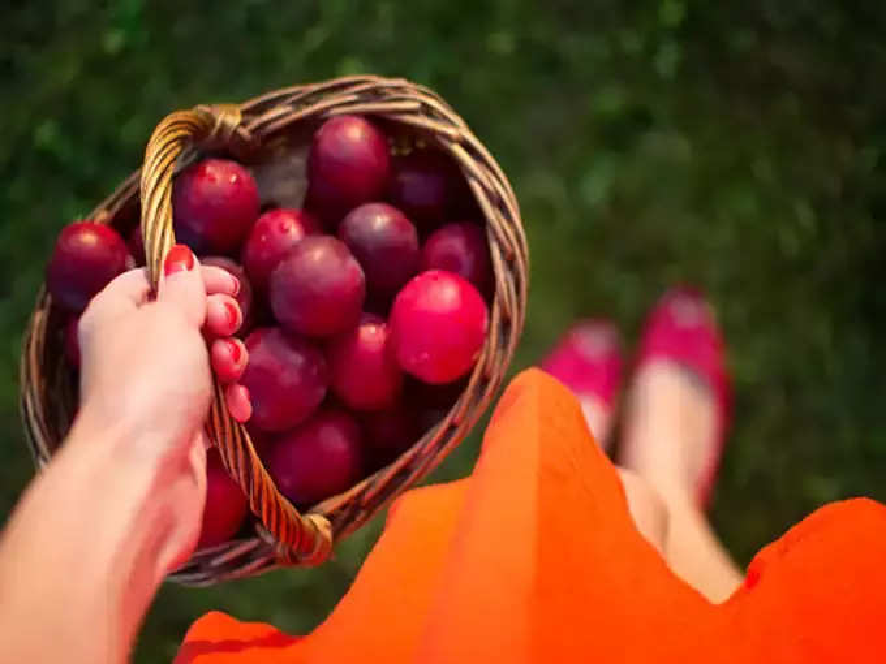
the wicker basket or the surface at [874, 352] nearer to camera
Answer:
The wicker basket.
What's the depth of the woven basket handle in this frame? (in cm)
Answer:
About 57.4 centimetres.
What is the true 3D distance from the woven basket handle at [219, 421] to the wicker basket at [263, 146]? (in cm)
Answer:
About 21.7 centimetres.
